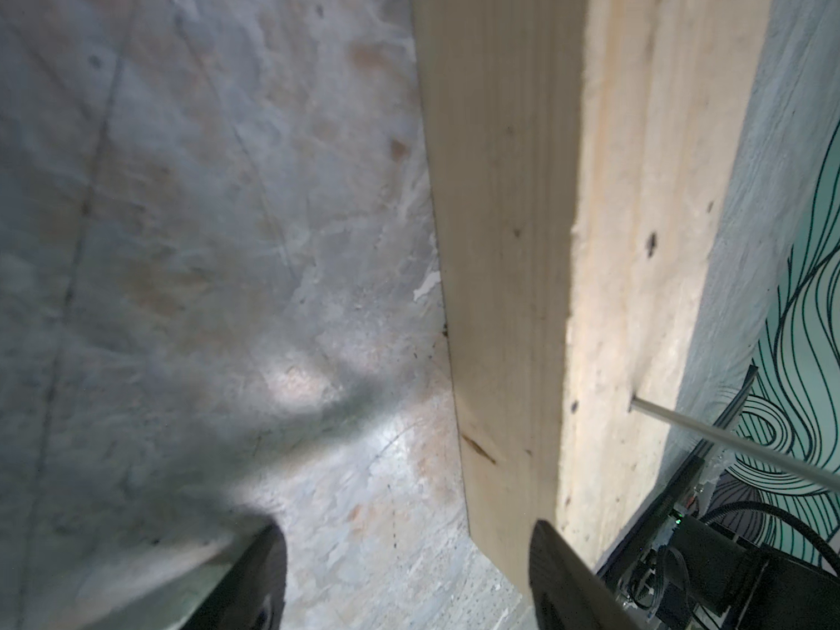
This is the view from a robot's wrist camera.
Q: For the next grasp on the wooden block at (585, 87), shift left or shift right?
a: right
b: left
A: a
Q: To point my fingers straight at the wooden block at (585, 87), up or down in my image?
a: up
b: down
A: a
